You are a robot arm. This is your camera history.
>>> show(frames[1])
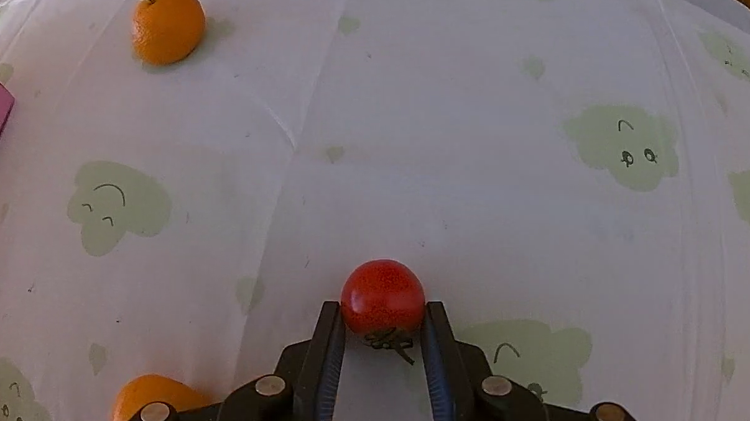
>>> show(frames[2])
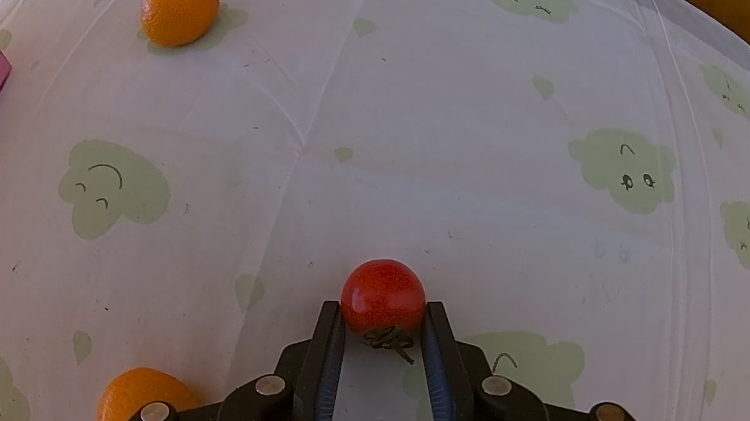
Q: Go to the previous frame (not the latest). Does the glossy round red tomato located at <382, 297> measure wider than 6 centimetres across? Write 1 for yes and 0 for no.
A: 0
